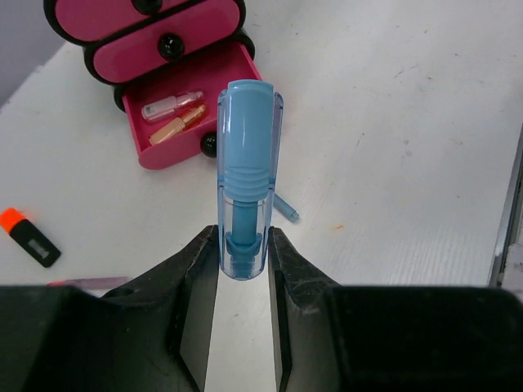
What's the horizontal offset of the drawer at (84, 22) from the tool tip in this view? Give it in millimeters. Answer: Left 169 mm.
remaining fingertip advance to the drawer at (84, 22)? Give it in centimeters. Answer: Approx. 25.8 cm.
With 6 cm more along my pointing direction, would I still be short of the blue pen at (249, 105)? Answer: No.
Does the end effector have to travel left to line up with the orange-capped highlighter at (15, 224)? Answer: Yes.
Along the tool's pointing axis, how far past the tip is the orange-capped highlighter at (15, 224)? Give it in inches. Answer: Approx. 5.6 in.
